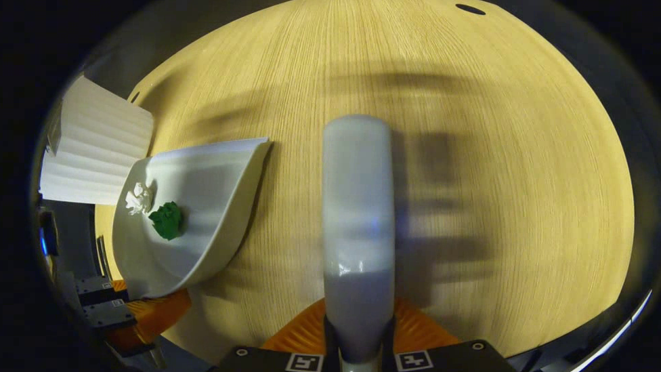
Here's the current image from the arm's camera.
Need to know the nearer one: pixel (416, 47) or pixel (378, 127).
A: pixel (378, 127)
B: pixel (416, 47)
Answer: A
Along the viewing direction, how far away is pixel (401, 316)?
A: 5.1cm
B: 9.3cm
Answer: B
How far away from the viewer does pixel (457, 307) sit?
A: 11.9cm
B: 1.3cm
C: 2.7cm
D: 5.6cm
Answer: A
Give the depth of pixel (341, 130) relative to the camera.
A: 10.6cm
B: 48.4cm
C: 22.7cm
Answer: A
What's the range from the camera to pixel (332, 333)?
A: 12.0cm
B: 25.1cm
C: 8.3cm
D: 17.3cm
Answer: C
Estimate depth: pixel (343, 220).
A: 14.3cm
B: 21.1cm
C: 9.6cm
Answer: C
